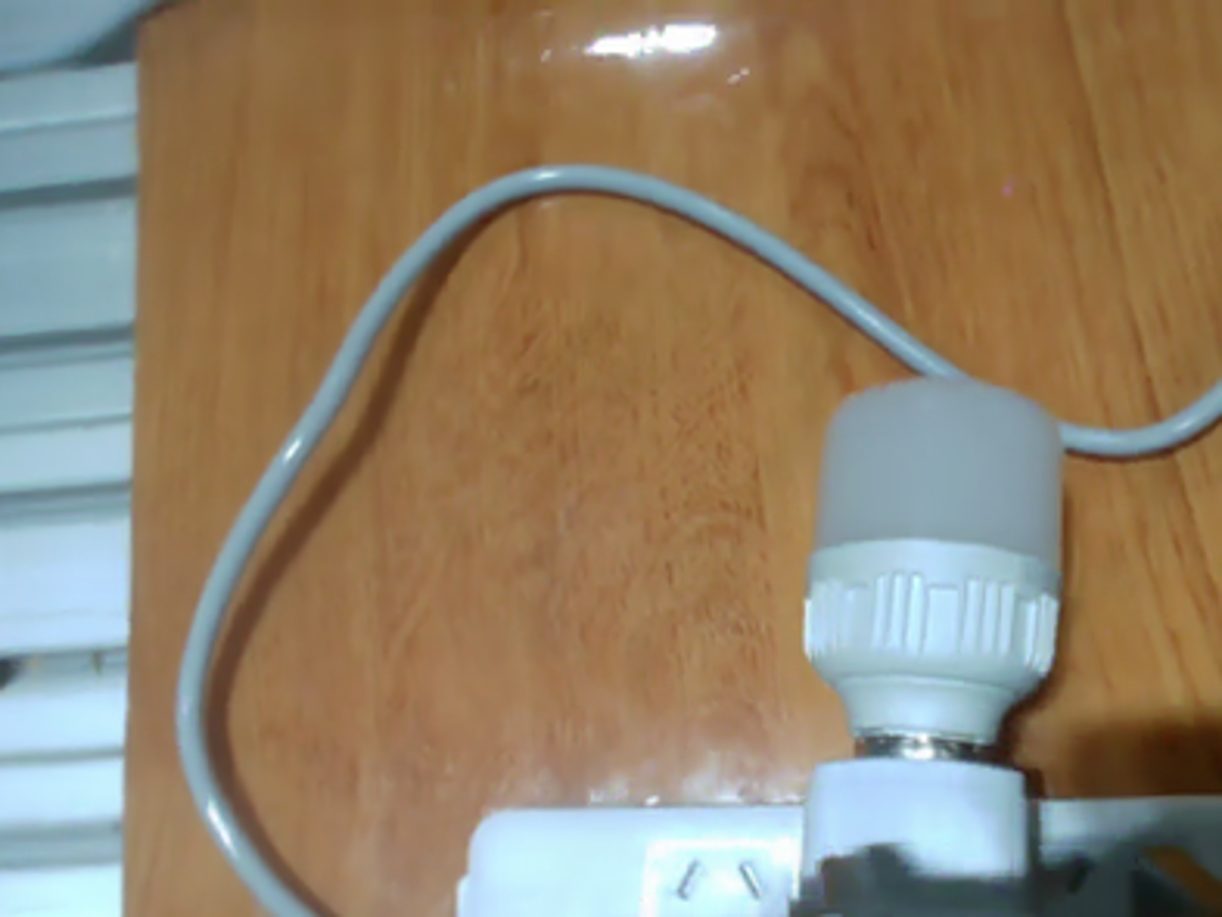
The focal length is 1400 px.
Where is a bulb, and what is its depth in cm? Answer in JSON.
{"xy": [931, 623], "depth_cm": 25.1}
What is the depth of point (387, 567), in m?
0.361
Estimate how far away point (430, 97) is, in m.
0.388
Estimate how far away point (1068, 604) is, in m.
0.344
